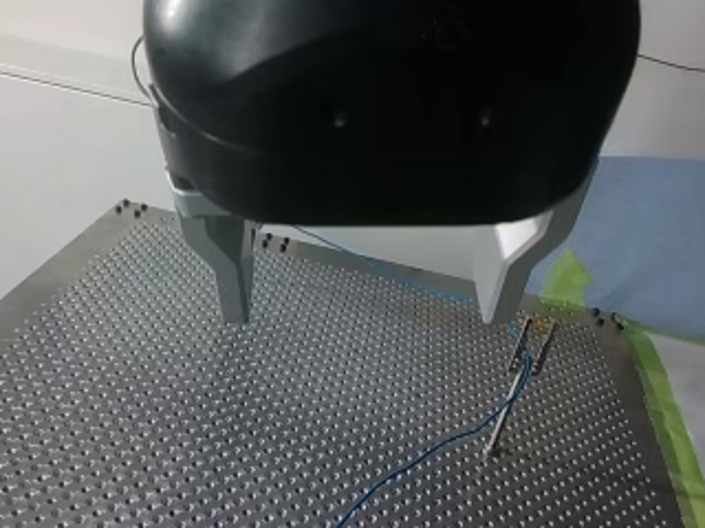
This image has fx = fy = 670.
* **point (x=12, y=38) depth from viewpoint (millimetres):** 1687
* **range to point (x=302, y=469) (millimetres):** 640
* **depth to point (x=214, y=372) (millimetres):** 741
* **estimated depth of point (x=62, y=386) (millimetres):** 672
